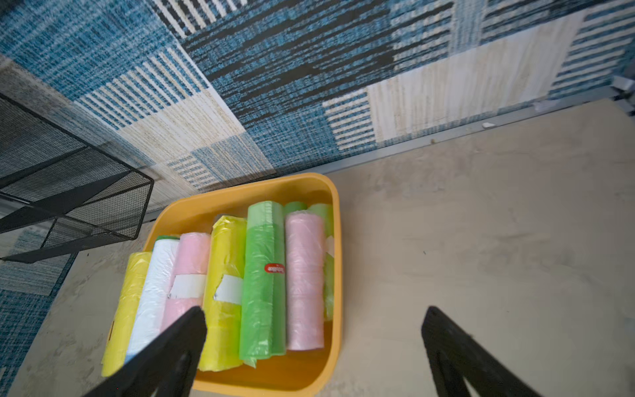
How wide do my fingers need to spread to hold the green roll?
1.7 inches
